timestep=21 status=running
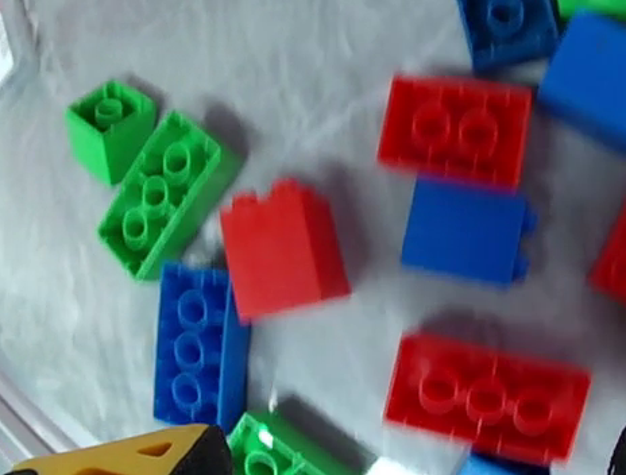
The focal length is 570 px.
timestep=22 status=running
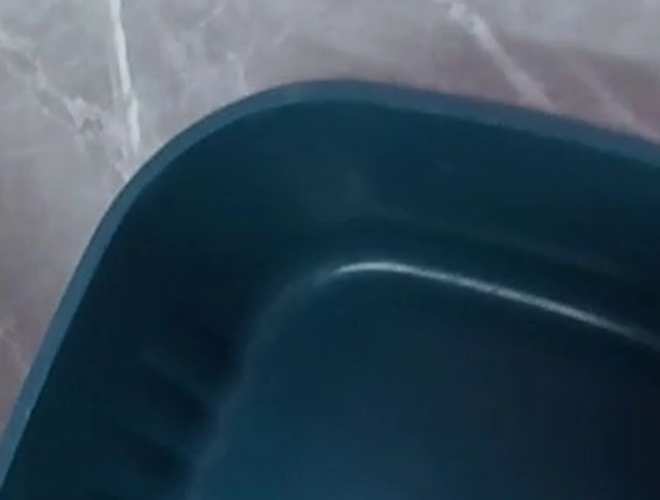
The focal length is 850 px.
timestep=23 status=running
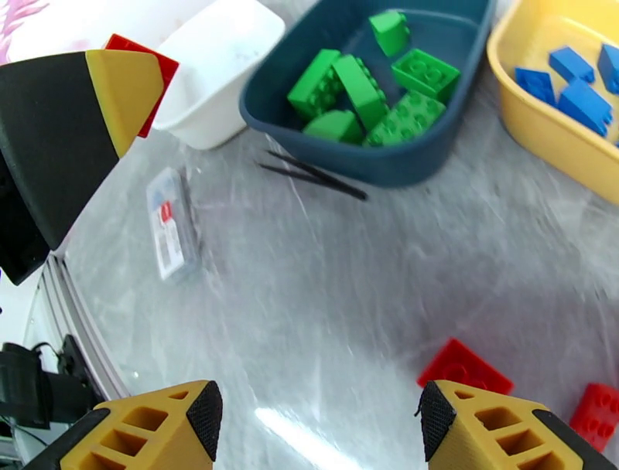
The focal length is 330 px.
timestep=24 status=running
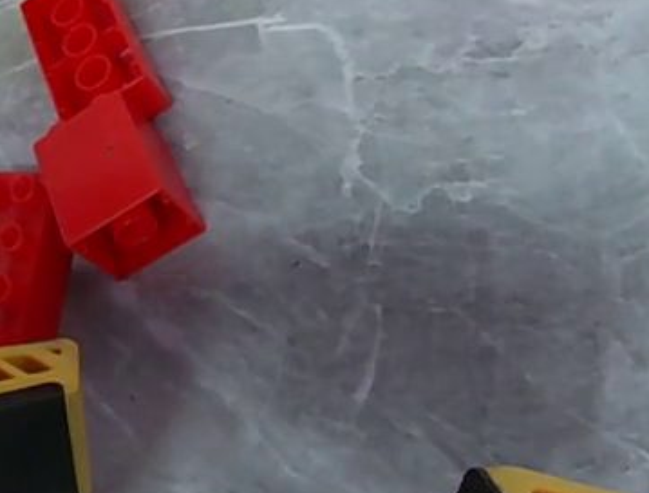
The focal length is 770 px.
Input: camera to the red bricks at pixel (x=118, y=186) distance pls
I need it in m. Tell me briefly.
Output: It's 0.199 metres away.
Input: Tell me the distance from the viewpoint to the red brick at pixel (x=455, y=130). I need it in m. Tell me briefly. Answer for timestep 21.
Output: Estimated at 0.184 metres.
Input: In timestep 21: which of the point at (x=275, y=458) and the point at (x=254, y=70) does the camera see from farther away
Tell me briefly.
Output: The point at (x=254, y=70) is the more distant one.
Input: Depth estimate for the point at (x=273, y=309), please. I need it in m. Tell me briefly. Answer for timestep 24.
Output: Close to 0.211 metres.
